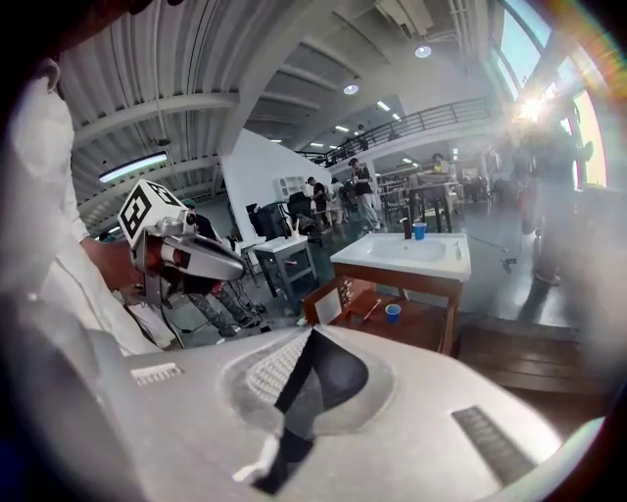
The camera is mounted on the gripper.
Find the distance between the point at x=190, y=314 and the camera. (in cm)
It's 194.5 centimetres away.
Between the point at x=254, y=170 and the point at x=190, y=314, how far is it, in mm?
That's roughly 3508 millimetres.
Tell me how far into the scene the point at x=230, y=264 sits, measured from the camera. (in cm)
Roughly 16.3 centimetres from the viewpoint.
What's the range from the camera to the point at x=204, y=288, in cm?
Close to 18.7 centimetres.
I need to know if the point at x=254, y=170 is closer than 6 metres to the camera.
yes
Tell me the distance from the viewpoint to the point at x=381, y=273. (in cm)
Maybe 56.9 centimetres.
